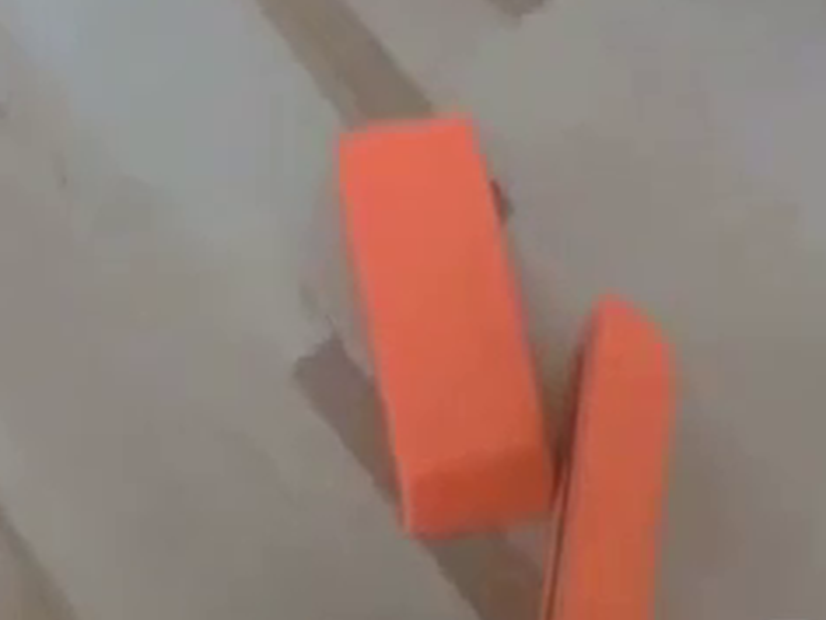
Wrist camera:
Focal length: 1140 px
The real-world width of the orange stick at (439,292) is close to 2 cm.
Based on the photo, the length of the orange stick at (439,292) is estimated at 6 cm.
